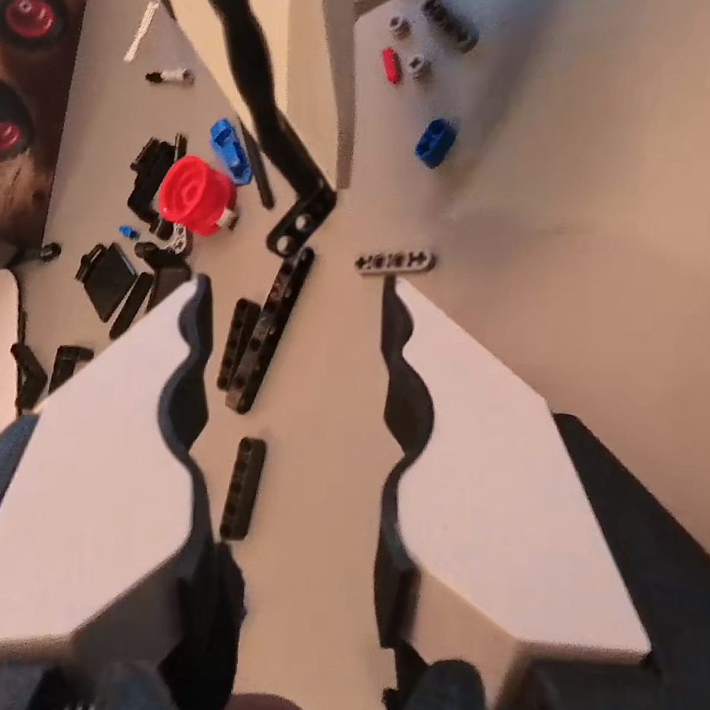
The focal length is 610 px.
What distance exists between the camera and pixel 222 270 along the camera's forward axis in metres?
0.269

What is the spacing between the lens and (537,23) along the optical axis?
0.690 feet

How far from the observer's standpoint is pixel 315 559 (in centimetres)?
21.0

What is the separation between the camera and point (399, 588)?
0.236ft

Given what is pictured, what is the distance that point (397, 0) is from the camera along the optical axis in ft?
0.811

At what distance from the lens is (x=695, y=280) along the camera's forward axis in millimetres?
168

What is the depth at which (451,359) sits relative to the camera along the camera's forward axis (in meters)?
0.107

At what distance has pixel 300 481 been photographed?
221 mm

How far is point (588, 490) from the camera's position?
0.273 ft

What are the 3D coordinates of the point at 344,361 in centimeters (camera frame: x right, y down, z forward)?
(-0.6, 0.2, 22.2)
